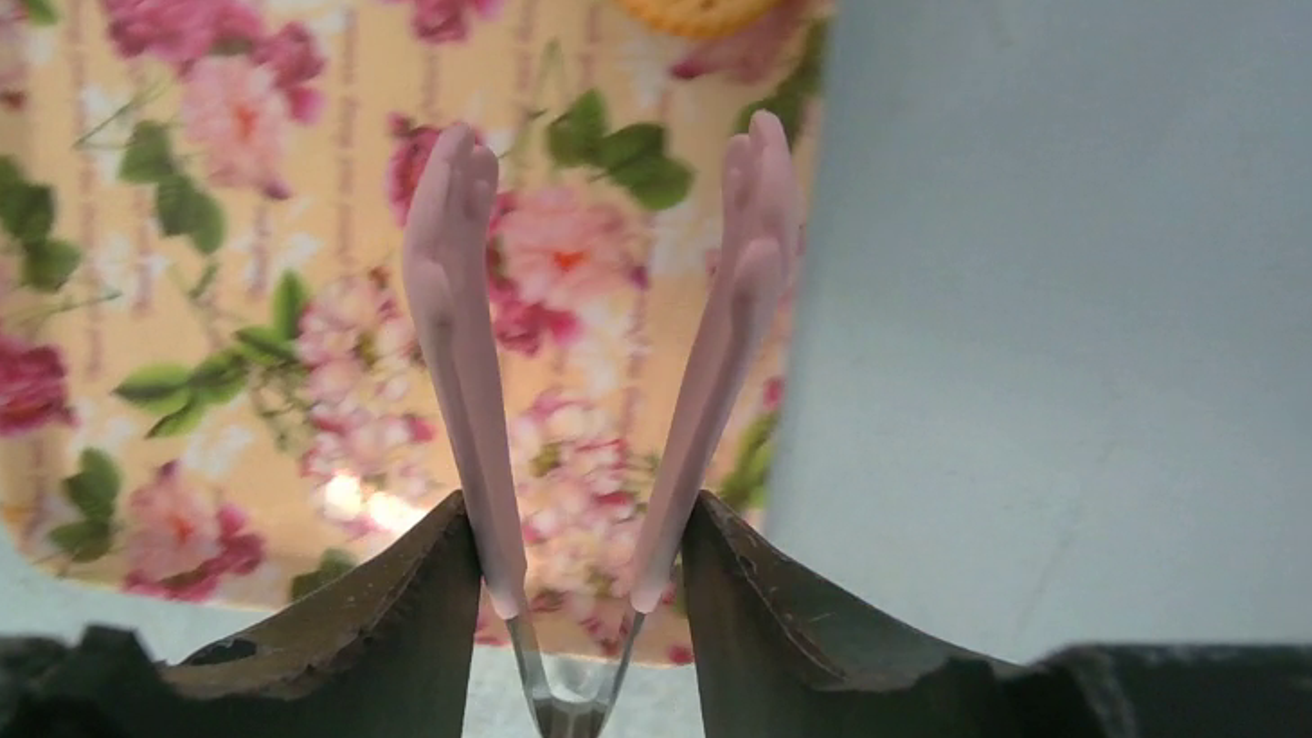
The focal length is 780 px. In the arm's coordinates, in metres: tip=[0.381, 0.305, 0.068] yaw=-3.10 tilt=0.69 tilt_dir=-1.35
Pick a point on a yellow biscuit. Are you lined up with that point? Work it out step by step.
Yellow biscuit: pixel (717, 13)
Where the gripper would land, going straight down: (613, 434)
Offset right in the picture ≈ 0.025 m
Offset up in the picture ≈ 0.096 m
Picture right, in the arm's axes = (cos(yaw), sin(yaw)) = (cos(-3.10), sin(-3.10)) = (-0.999, -0.042)
Picture up, in the arm's axes = (-sin(yaw), cos(yaw)) = (0.042, -0.999)
Move = offset right × picture right + offset up × picture up = 0.025 × (-0.999, -0.042) + 0.096 × (0.042, -0.999) = (-0.021, -0.097) m
Target = tip + move = (0.381, 0.305) + (-0.021, -0.097) = (0.360, 0.208) m
Length of the move = √((-0.021)² + (-0.097)²) = 0.099 m
Lined up (within 0.02 m)? 0.099 ≥ 0.02, so no
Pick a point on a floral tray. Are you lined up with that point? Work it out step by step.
Floral tray: pixel (197, 117)
Where the gripper would land, going straight down: (613, 434)
Offset right in the picture ≈ -0.106 m
Offset up in the picture ≈ 0.082 m
Picture right, in the arm's axes = (cos(yaw), sin(yaw)) = (cos(-3.10), sin(-3.10)) = (-0.999, -0.042)
Picture up, in the arm's axes = (-sin(yaw), cos(yaw)) = (0.042, -0.999)
Move = offset right × picture right + offset up × picture up = -0.106 × (-0.999, -0.042) + 0.082 × (0.042, -0.999) = (0.109, -0.077) m
Target = tip + move = (0.381, 0.305) + (0.109, -0.077) = (0.490, 0.228) m
Length of the move = √(0.109² + (-0.077)²) = 0.133 m
Lined up (within 0.02 m)? 0.133 ≥ 0.02, so no
